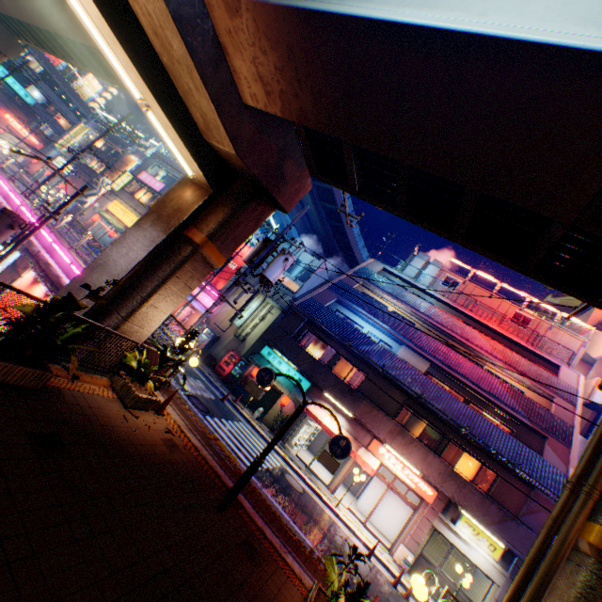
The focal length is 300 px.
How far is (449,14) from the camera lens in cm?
364

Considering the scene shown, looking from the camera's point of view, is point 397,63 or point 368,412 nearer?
point 397,63

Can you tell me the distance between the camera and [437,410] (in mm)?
16906

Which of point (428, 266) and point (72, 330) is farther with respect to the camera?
point (428, 266)

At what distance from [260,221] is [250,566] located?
9.56 meters

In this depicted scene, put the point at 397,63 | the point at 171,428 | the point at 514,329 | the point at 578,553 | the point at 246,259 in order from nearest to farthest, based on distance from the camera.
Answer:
the point at 397,63 < the point at 578,553 < the point at 171,428 < the point at 246,259 < the point at 514,329

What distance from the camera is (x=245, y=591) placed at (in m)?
5.48

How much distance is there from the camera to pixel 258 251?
14148 mm

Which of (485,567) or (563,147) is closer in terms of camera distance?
(563,147)

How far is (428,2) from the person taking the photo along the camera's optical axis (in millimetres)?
3857

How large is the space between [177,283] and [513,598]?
10.6 metres

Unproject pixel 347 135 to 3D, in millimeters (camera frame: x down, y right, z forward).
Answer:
(-3271, 923, 5965)

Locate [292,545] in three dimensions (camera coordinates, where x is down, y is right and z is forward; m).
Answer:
(7.05, -0.26, 8.70)

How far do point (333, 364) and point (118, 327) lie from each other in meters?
14.3

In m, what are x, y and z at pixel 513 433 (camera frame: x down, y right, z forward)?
(7.99, 12.83, 18.20)

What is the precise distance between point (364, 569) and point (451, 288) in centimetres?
2117

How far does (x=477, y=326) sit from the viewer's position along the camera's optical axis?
25.1 m

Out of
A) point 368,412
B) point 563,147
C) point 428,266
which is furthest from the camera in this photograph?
point 428,266

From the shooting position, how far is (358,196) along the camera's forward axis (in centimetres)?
980

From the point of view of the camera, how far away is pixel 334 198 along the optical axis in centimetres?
4069

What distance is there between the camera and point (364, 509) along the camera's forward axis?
62.9ft

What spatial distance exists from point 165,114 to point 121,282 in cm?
485

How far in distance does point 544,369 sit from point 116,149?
182 feet
